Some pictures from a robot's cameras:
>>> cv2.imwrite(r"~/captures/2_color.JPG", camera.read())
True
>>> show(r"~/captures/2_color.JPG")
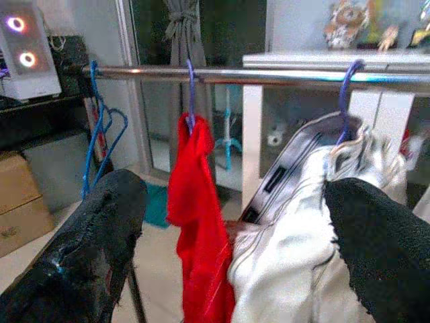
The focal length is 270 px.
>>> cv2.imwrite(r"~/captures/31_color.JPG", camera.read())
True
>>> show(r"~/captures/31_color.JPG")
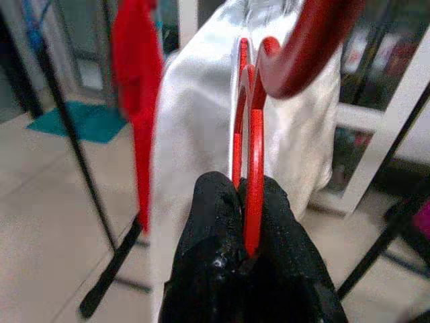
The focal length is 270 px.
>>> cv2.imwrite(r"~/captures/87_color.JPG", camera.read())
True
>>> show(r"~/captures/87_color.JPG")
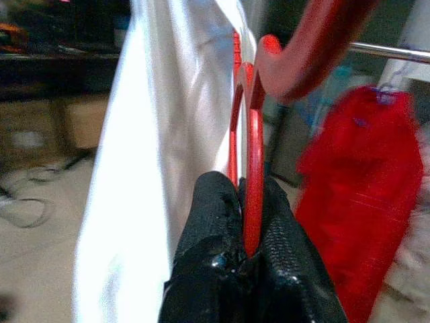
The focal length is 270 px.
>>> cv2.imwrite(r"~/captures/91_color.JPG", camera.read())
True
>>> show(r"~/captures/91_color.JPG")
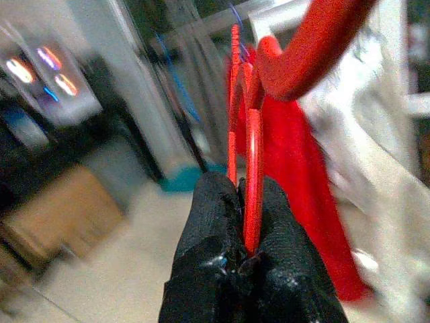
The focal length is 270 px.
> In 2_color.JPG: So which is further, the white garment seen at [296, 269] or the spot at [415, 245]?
the white garment seen at [296, 269]
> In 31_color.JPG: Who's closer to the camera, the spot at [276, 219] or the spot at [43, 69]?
the spot at [276, 219]
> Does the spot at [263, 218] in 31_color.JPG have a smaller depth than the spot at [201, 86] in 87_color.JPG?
yes
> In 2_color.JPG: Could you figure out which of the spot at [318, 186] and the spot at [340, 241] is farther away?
the spot at [318, 186]
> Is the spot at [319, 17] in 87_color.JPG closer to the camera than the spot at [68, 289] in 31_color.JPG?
yes
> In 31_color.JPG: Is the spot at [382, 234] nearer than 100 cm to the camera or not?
yes
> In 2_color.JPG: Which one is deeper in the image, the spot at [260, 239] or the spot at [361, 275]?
the spot at [260, 239]
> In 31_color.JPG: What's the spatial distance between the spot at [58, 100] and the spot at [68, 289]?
61.6 cm
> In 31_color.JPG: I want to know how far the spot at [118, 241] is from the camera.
98.3 cm
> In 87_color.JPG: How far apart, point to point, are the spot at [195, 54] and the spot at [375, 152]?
45.7 cm
